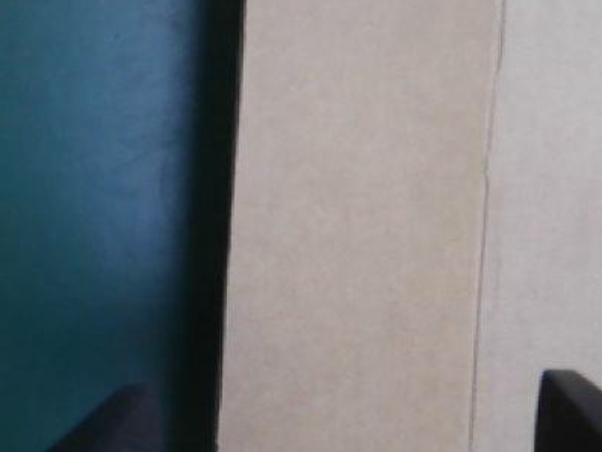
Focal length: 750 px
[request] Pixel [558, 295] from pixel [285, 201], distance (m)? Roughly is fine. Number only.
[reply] 0.11
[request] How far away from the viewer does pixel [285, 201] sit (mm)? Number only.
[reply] 213
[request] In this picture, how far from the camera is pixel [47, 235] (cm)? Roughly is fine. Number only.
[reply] 21
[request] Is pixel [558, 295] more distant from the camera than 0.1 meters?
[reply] Yes.
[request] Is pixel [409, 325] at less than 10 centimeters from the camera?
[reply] No.
